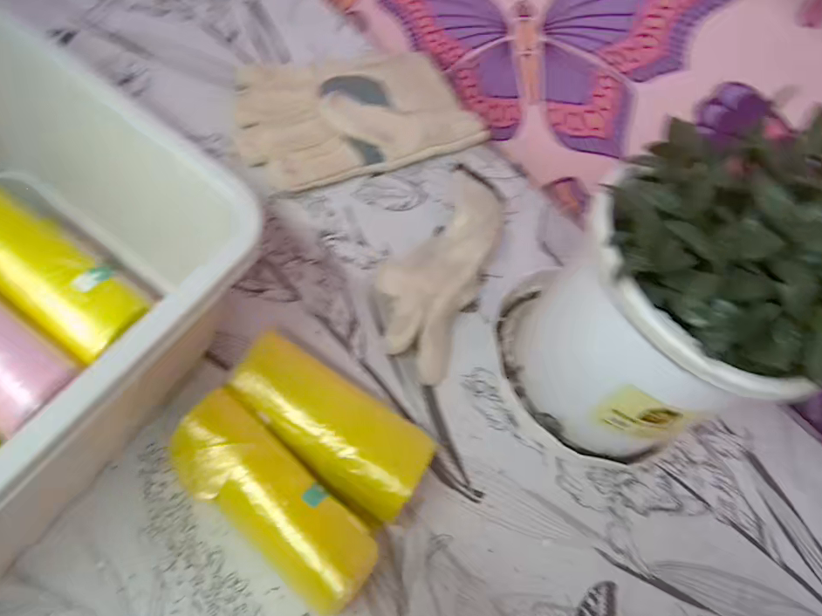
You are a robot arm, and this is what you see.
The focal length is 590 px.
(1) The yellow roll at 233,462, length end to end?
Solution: About 13.1 cm
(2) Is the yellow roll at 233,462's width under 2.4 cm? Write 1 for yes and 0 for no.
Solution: 0
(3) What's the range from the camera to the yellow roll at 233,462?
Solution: About 32.9 cm
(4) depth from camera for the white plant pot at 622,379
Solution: About 36.8 cm
